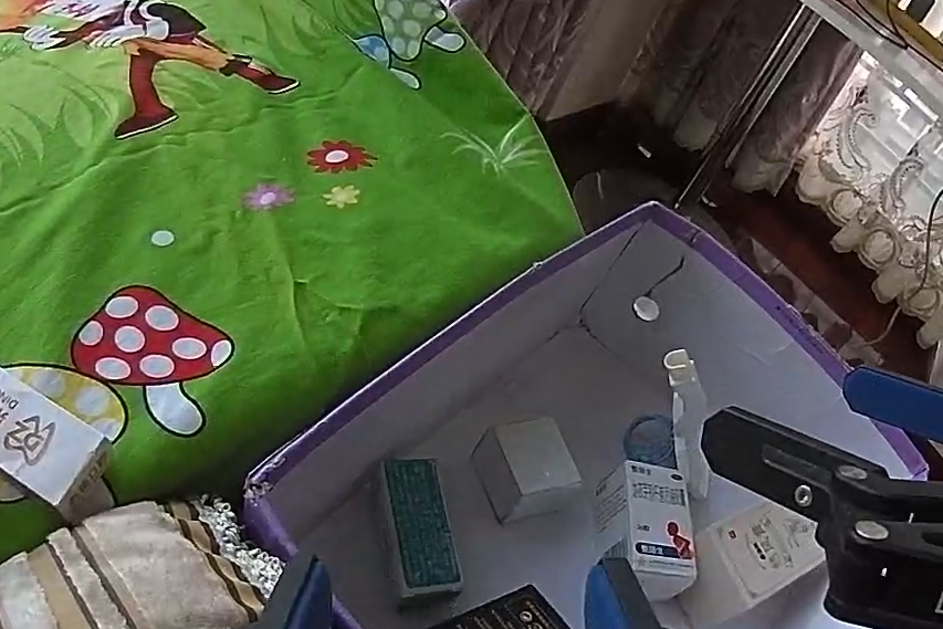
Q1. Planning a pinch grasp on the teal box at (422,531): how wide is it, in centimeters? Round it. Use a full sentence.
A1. For the teal box at (422,531), the width is 3cm.

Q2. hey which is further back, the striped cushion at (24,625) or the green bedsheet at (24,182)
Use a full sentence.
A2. Between the striped cushion at (24,625) and the green bedsheet at (24,182), the object deeper in the scene is the green bedsheet.

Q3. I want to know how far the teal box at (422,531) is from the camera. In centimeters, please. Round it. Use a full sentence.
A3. Measured from the camera, the teal box at (422,531) is 32cm away.

